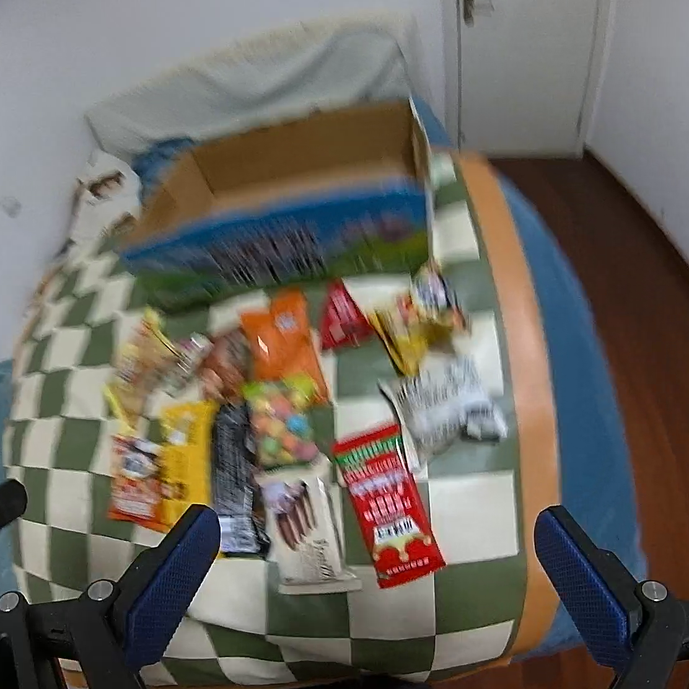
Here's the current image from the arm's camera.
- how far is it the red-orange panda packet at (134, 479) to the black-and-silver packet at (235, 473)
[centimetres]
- ~11.9 cm
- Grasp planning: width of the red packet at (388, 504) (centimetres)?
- Something like 5.6 cm.
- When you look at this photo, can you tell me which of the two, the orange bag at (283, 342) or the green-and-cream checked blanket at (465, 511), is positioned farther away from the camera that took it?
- Looks like the orange bag.
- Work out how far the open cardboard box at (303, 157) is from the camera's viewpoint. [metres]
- 0.465 m or so.
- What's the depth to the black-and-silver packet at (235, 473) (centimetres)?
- The camera is 33.1 cm from the black-and-silver packet at (235, 473).
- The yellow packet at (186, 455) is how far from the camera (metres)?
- It's 0.331 m away.
